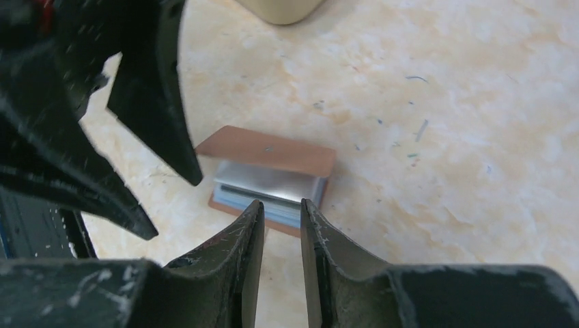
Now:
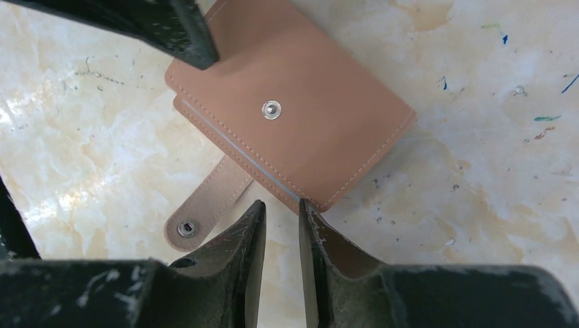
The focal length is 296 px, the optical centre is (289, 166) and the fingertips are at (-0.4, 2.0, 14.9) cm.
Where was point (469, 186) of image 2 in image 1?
[386, 199]
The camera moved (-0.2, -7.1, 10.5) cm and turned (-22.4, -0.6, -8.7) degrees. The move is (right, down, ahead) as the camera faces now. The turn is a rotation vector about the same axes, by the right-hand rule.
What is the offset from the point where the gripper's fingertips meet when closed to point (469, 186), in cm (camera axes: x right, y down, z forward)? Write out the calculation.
Match in image 1: (386, 199)
Lens distortion: small
Without the rotation = (386, 199) rotated by (22.4, 0.6, 8.7) degrees = (395, 97)
Disparity in y = 97 - 186 = -89 px
Pixels from centre = 97 - 166 = -69 px
Depth = (focal length * move down - pixels from centre * move ahead) / disparity = (296 * (-7.1) - (-69) * 10.5) / (-89) = (-2101.6 - (-724.5)) / (-89) = -1377.1 / (-89) = 15.5 cm
Right of the camera = (x - centre x) * depth / focal length = (469 - 289) * 15.5 / 296 = 9.4 cm
Down from the camera = (y - centre y) * depth / focal length = (186 - 166) * 15.5 / 296 = 1.0 cm
Offset = (right, down, depth) - fingertips = (9.4, 1.0, 15.5) - (-0.4, 2.0, 14.9) = (9.8, -1.0, 0.6) cm
Between the fingers? no
